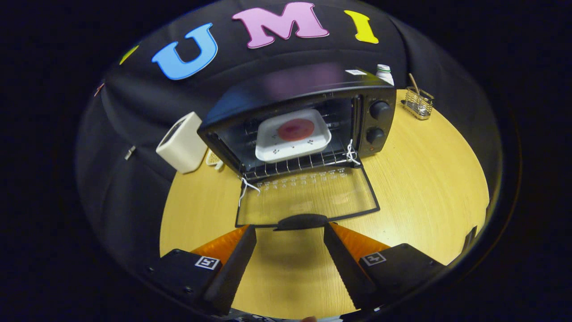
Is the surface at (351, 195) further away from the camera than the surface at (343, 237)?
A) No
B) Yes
B
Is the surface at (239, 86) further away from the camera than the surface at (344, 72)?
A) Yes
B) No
A
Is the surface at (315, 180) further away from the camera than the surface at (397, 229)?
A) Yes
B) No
A
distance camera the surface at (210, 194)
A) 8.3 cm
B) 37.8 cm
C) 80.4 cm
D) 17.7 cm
B
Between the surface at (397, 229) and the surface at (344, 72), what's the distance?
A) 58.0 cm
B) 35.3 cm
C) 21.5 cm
B
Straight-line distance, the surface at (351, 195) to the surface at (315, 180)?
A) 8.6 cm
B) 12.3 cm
A
